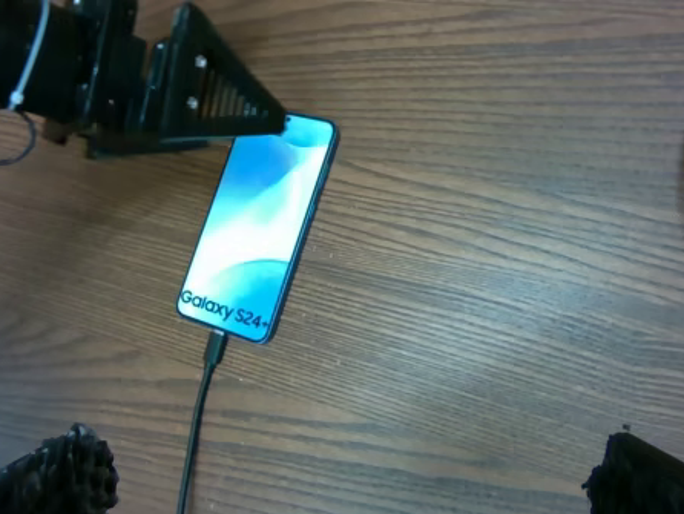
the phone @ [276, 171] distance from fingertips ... 27.5 centimetres
